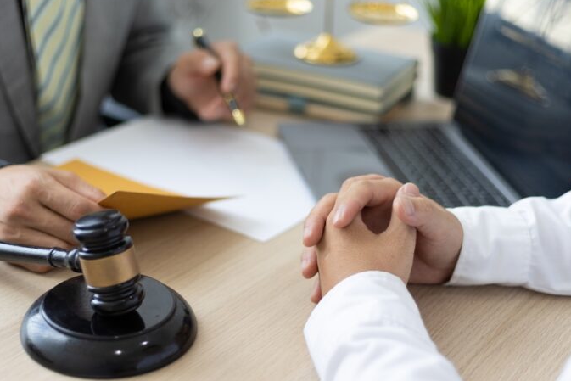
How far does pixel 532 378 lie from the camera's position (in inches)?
28.2

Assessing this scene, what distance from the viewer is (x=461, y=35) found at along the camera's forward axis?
152cm

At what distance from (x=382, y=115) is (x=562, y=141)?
1.39 feet

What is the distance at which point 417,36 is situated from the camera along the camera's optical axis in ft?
6.23

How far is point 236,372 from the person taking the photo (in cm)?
71

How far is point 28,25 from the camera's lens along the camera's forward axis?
1.28 metres

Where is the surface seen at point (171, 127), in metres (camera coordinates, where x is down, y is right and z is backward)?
(-0.11, -0.20, -1.34)

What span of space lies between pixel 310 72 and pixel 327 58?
58 mm

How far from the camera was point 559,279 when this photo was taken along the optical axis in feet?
2.84

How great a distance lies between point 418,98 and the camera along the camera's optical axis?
1.54m

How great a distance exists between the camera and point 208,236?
97 centimetres

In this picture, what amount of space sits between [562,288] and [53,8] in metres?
0.91

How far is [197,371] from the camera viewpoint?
709 millimetres

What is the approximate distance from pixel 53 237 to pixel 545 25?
29.3 inches

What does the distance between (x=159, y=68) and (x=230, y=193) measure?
45cm

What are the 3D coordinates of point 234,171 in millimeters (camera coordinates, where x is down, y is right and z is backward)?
(-28, -77, -1174)

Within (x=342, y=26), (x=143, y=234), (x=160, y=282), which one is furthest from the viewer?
(x=342, y=26)

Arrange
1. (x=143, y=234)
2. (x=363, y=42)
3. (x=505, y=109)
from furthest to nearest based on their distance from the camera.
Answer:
(x=363, y=42) > (x=505, y=109) > (x=143, y=234)

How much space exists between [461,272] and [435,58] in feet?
2.57

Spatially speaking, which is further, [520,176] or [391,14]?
[391,14]

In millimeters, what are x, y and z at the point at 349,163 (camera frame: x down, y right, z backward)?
(-42, 99, -1194)

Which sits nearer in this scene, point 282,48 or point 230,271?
point 230,271

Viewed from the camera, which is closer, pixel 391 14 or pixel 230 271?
pixel 230 271
